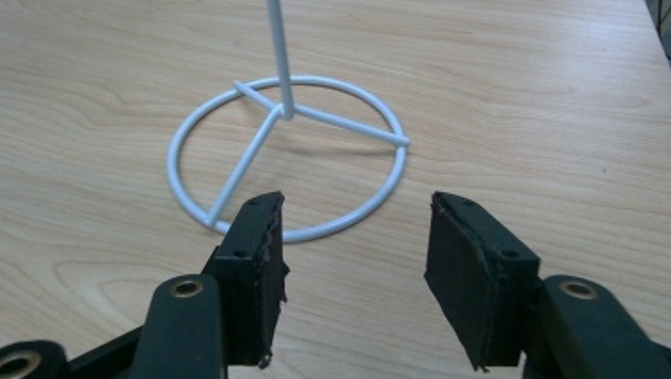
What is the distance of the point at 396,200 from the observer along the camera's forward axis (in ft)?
0.649

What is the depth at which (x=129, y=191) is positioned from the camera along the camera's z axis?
20.6 centimetres

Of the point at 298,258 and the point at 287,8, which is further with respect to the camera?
the point at 287,8

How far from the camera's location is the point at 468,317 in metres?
0.080

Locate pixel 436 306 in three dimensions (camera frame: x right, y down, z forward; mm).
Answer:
(42, 48, 159)

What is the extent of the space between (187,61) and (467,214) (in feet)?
0.889

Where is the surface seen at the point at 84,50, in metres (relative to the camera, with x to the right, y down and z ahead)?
(-0.206, -0.114, 0.311)

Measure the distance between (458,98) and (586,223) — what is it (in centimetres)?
10.9

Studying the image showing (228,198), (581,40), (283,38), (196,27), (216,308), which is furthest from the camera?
(196,27)

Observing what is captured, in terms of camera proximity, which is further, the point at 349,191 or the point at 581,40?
the point at 581,40

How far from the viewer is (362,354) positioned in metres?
0.147

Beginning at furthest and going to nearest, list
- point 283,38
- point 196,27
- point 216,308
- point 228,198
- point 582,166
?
point 196,27 → point 582,166 → point 228,198 → point 283,38 → point 216,308

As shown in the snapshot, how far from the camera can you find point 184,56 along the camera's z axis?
0.983ft

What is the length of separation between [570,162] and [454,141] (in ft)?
0.202

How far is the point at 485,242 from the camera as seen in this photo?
76 mm

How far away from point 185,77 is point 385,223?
0.188 meters

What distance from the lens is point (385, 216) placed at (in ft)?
0.626

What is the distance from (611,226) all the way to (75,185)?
0.276 metres

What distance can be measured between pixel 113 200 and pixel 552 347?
20.8 centimetres

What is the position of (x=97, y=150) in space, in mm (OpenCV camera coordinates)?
(-144, -24, 228)

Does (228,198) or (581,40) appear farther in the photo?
(581,40)

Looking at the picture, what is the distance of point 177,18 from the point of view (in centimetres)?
34.4

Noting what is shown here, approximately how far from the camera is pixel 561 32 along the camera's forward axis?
310mm
